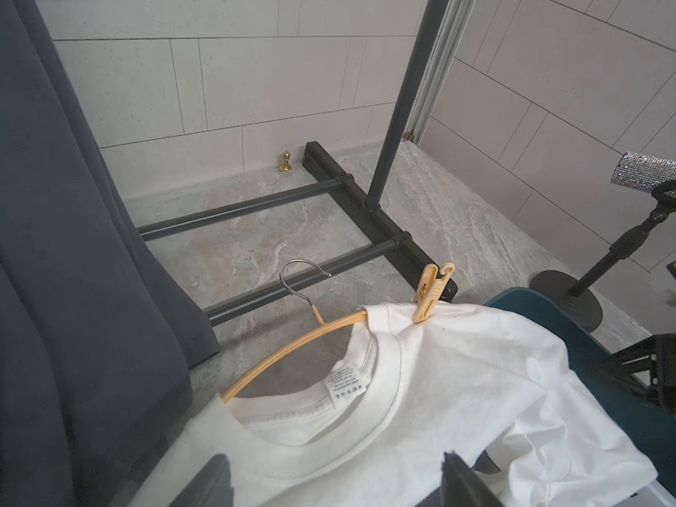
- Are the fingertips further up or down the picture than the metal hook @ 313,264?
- In the picture, the fingertips appear further down.
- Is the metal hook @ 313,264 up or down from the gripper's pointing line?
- To aim directly at the metal hook @ 313,264, the end effector must shift, in its own frame, down.
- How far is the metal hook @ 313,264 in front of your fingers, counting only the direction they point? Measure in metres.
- To be level with the metal hook @ 313,264, the gripper must still advance 0.364 metres.
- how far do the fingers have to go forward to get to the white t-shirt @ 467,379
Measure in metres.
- The approach depth from the fingertips to the white t-shirt @ 467,379 is about 0.151 metres.
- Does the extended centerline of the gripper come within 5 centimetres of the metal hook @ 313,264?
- Nope.
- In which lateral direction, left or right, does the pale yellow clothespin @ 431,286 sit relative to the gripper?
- With the gripper as reference, the pale yellow clothespin @ 431,286 sits to the right.
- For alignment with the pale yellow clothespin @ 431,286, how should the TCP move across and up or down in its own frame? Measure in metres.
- The in-plane displacement from the gripper axis to the pale yellow clothespin @ 431,286 amounts to 0.087 metres right and 0.061 metres down.
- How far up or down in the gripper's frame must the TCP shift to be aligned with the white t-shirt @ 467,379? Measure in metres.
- For the arm to point straight at the white t-shirt @ 467,379, its up/down shift in gripper coordinates is 0.112 metres down.
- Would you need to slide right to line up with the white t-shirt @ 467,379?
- Yep.
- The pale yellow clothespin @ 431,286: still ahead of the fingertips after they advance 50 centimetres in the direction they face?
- Nope.
